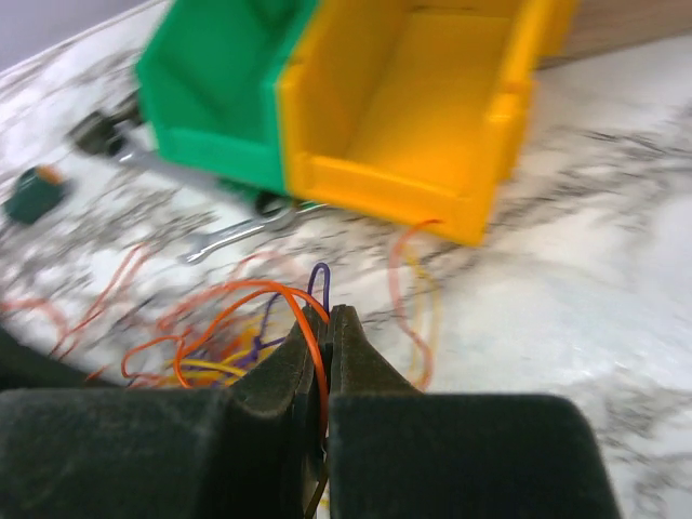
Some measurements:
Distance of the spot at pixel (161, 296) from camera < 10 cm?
No.
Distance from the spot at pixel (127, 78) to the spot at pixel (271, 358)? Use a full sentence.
The distance of the spot at pixel (271, 358) from the spot at pixel (127, 78) is about 47.2 cm.
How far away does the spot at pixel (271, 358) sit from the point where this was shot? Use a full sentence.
In this image, the depth of the spot at pixel (271, 358) is roughly 9.6 cm.
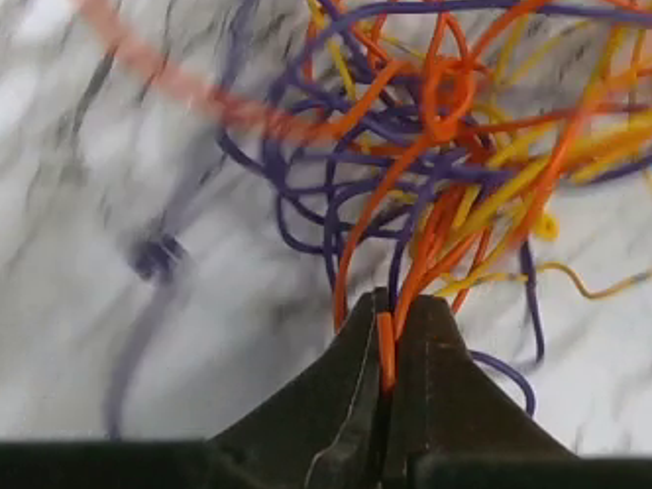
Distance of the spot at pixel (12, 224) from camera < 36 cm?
Yes.
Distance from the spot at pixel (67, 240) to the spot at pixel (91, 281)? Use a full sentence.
The distance of the spot at pixel (91, 281) from the spot at pixel (67, 240) is about 0.9 cm.
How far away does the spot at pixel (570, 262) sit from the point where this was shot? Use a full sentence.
In this image, the depth of the spot at pixel (570, 262) is roughly 19.1 cm.
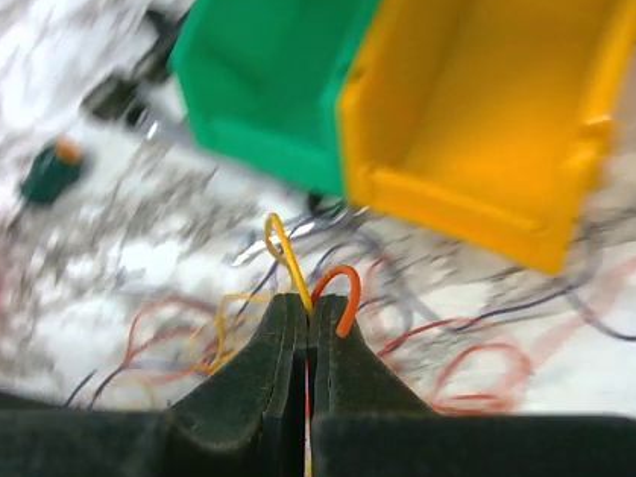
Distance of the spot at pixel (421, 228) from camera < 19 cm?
No.
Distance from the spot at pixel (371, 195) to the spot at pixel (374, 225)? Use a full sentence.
The distance of the spot at pixel (374, 225) from the spot at pixel (371, 195) is about 4.7 cm.
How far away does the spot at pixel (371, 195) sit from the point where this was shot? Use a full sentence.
In this image, the depth of the spot at pixel (371, 195) is roughly 32.2 cm.
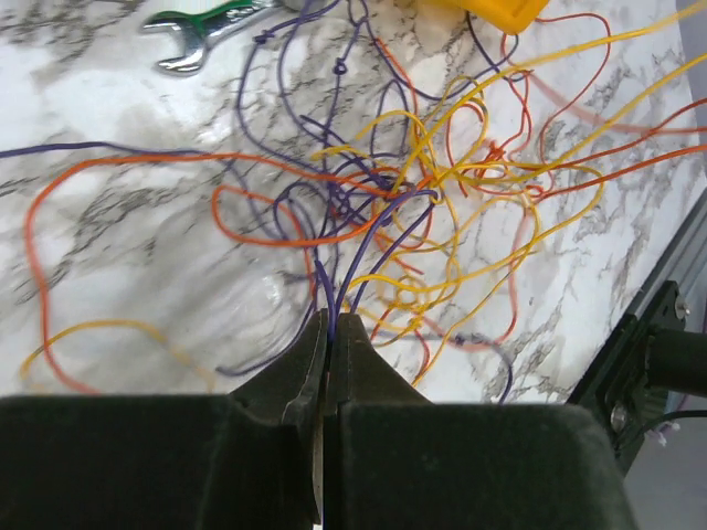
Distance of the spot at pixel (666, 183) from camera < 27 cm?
No.
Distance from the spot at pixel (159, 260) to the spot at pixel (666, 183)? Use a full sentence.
The distance of the spot at pixel (666, 183) from the spot at pixel (159, 260) is about 54.6 cm.
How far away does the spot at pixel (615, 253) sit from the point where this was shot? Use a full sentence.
In this image, the depth of the spot at pixel (615, 253) is roughly 42.3 cm.
